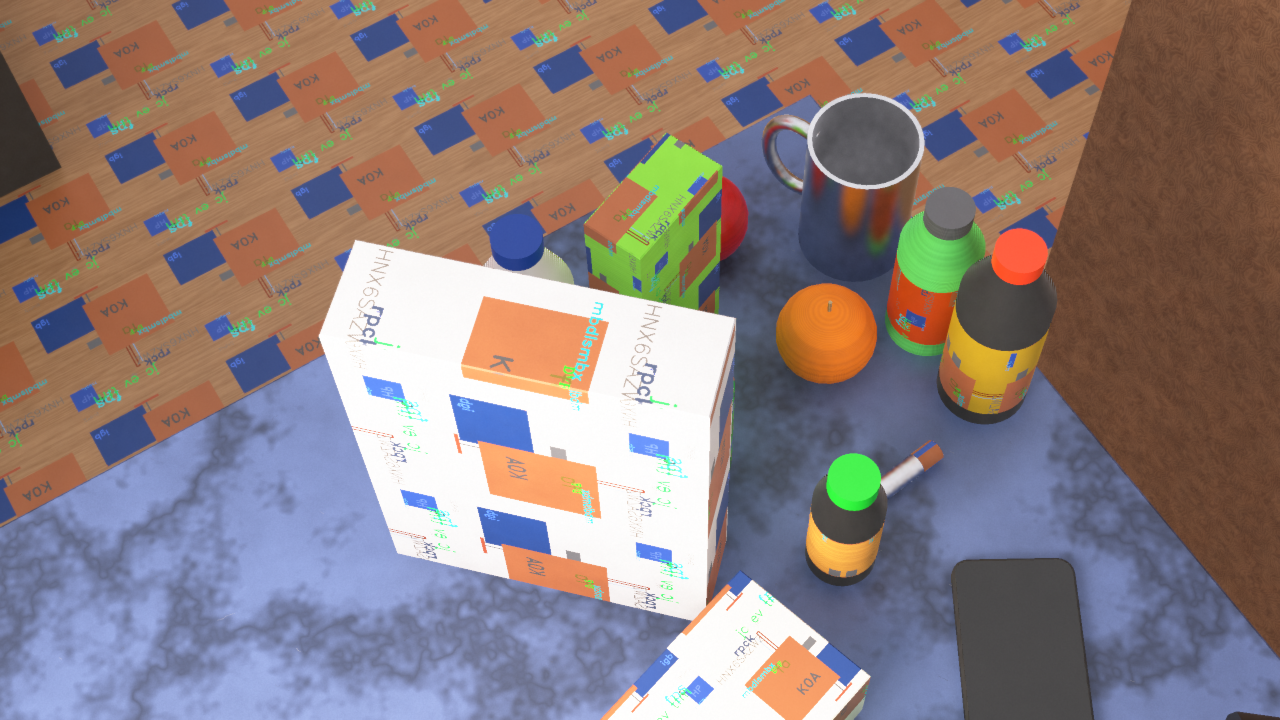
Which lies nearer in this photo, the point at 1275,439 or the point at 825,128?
the point at 825,128

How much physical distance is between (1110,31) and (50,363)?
144.7cm

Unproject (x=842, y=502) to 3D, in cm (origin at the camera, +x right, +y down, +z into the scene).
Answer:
(11.5, 8.1, 105.0)

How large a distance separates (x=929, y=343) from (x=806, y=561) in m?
0.17

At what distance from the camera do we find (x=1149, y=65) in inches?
60.56

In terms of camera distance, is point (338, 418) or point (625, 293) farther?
point (338, 418)

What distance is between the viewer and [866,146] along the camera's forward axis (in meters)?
1.23

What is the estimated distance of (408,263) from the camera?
0.93m

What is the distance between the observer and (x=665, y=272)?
1098 mm

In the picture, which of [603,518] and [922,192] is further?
[922,192]

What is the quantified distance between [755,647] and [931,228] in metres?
0.27

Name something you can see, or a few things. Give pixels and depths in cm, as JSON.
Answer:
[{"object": "battery", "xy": [911, 468], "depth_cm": 116.1}, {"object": "bottle", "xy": [846, 521], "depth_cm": 106.4}]

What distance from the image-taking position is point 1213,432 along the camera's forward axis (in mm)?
1747

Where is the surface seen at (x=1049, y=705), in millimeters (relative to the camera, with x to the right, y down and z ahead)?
(241, 203, 1092)

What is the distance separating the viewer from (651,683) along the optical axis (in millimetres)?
1048

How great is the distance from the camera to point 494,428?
956 millimetres

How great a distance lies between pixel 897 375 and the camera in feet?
3.96

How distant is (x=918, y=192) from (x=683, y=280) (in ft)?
4.26
